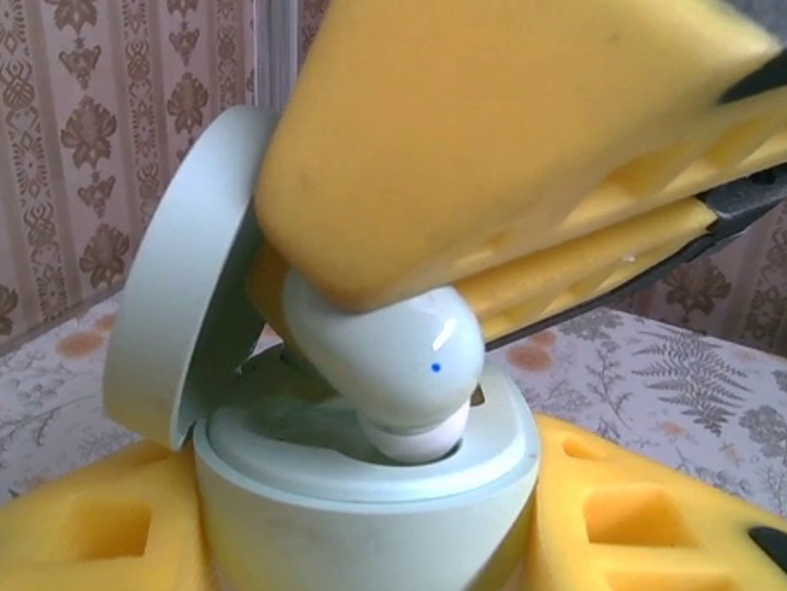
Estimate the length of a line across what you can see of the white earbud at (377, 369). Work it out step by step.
True span ≈ 1.6 cm
Endpoints: (311, 363), (479, 380)
Span in pixels = √((479 − 311)² + (380 − 363)²) = 169 px
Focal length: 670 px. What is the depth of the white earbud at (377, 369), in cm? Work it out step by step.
Distance = focal length × true span ÷ span in pixels = 670 × 1.6 ÷ 169 = 6.3 cm
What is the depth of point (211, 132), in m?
0.066
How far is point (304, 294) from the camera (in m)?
0.061
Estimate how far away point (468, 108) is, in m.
0.050
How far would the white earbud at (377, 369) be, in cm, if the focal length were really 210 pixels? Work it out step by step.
Distance = focal length × true span ÷ span in pixels = 210 × 1.6 ÷ 169 = 2.0 cm
